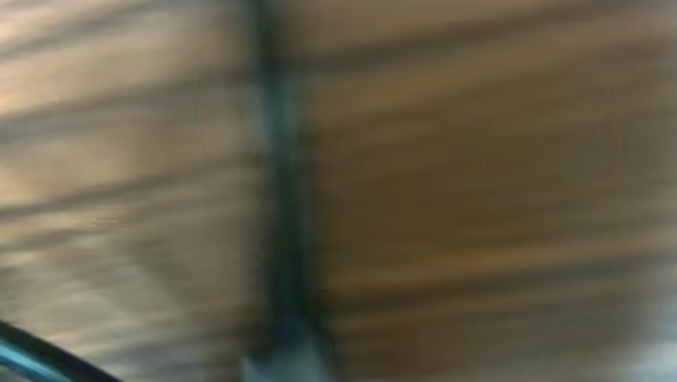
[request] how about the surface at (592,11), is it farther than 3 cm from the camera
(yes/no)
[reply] yes
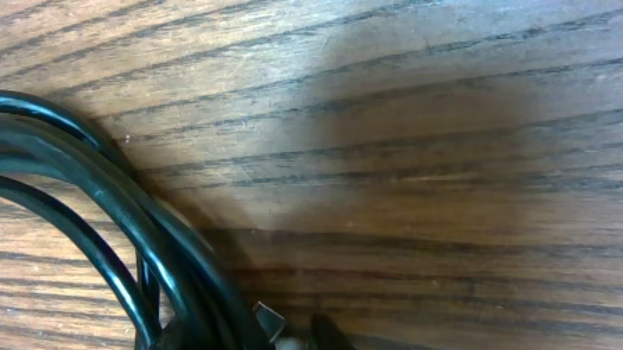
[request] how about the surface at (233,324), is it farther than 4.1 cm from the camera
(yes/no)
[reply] yes
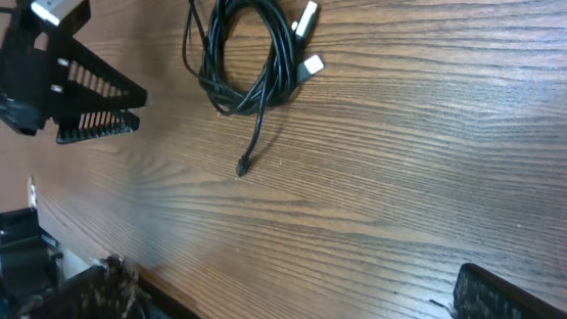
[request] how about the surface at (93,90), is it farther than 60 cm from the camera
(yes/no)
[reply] no
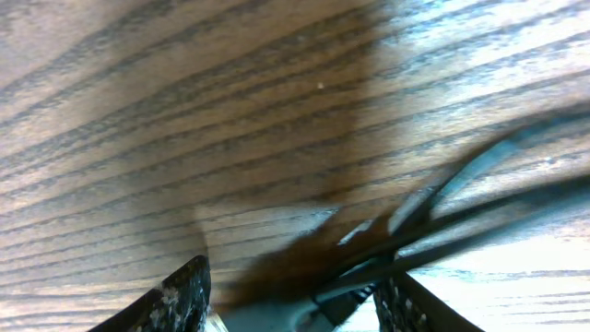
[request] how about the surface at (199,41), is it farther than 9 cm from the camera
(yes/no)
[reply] no
